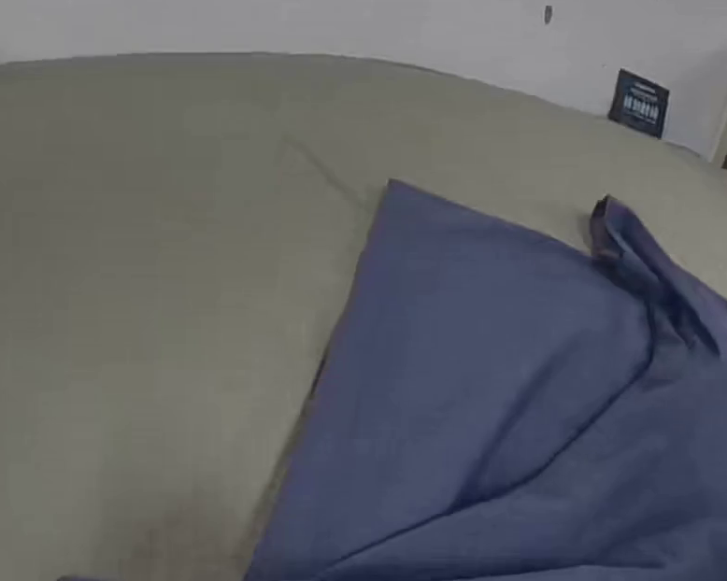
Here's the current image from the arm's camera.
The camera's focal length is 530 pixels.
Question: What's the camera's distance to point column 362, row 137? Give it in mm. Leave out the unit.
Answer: 556

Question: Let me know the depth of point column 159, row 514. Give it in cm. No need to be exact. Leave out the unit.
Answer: 18

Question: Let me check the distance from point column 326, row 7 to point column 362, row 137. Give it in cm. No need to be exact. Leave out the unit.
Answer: 59

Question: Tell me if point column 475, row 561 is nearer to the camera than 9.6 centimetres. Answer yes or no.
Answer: no

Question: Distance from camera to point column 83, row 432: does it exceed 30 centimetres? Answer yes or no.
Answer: no

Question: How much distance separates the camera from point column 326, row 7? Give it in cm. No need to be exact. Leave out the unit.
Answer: 99

